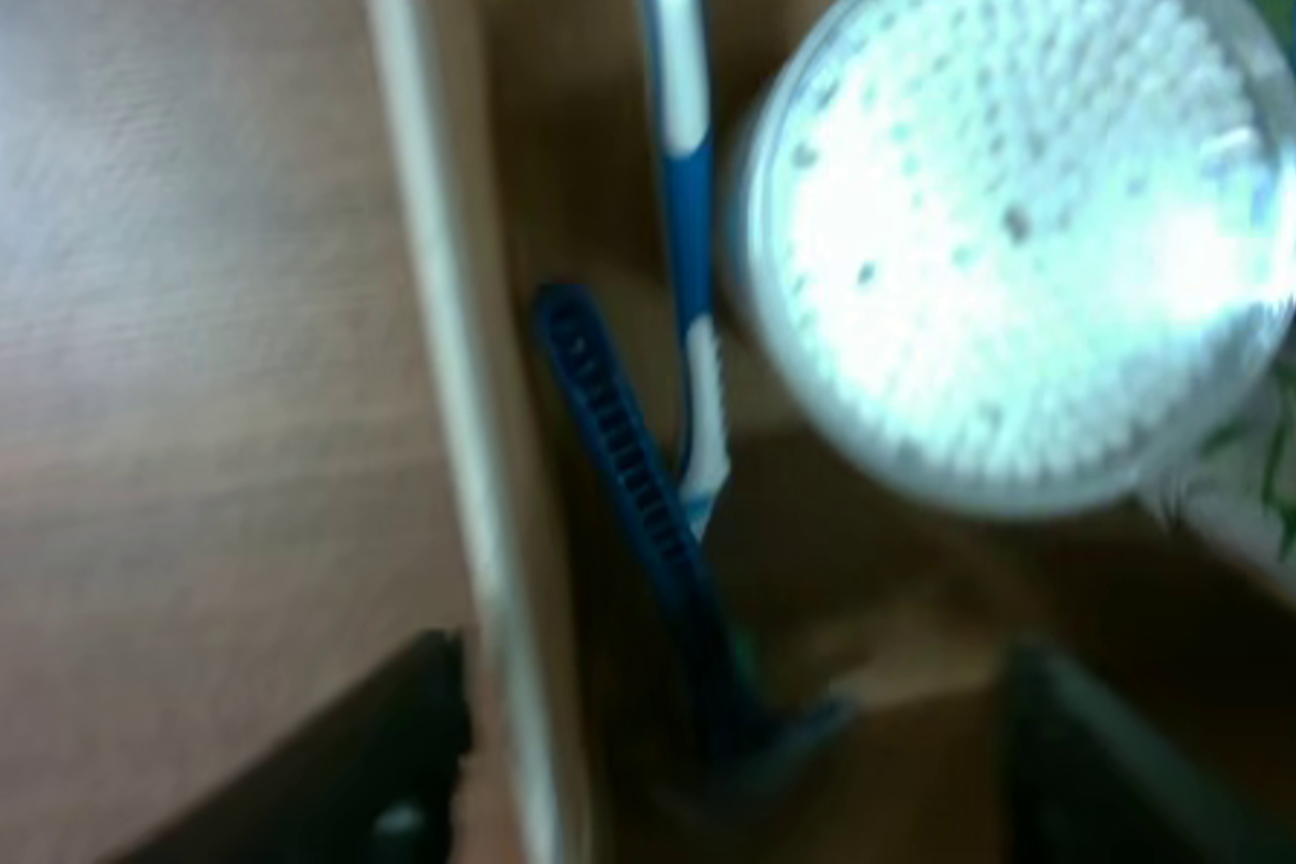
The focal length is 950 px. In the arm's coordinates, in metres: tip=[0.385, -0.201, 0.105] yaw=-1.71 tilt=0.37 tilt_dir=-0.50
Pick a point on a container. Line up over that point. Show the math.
Container: pixel (882, 592)
Where the gripper would land: (675, 467)
Offset right in the picture ~ 0.051 m
Offset up in the picture ~ -0.038 m
Picture right, in the arm's axes = (cos(yaw), sin(yaw)) = (cos(-1.71), sin(-1.71)) = (-0.139, -0.990)
Picture up, in the arm's axes = (-sin(yaw), cos(yaw)) = (0.990, -0.139)
Move = offset right * picture right + offset up * picture up = 0.051 * (-0.139, -0.990) + (-0.038) * (0.990, -0.139) = (-0.045, -0.045) m
New position = tip + move = (0.385, -0.201) + (-0.045, -0.045) = (0.340, -0.246) m
Distance to move = sqrt((-0.045)**2 + (-0.045)**2) = 0.064 m
Lined up to begin with (within 0.02 m)? 0.064 >= 0.02, so no
